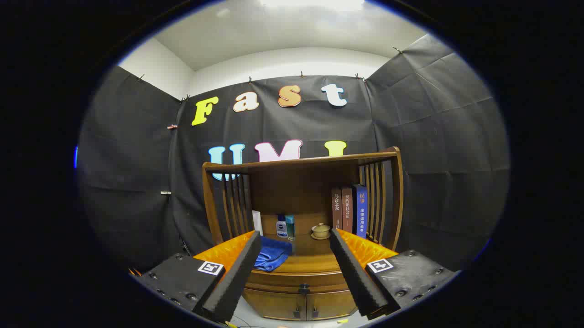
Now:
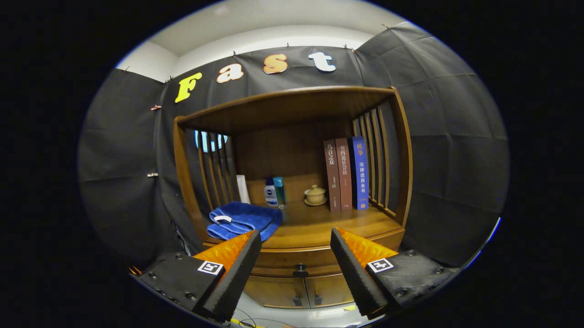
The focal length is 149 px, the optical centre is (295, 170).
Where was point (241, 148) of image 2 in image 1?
[257, 185]
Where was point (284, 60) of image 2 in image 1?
[298, 92]
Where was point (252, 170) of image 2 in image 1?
[266, 205]
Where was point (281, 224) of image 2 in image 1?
[290, 254]
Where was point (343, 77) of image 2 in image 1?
[353, 112]
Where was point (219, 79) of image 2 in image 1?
[235, 107]
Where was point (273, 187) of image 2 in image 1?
[284, 223]
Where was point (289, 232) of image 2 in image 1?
[297, 261]
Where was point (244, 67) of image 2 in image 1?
[259, 96]
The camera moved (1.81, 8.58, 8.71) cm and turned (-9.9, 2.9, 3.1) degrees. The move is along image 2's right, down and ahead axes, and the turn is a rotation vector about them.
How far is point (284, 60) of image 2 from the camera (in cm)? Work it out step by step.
In image 1: (298, 92)
Lens distortion: too large to triangulate
Depth by eye: about 91.9 cm
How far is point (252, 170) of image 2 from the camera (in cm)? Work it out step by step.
In image 1: (266, 205)
Lens distortion: too large to triangulate
Depth by eye: about 64.1 cm
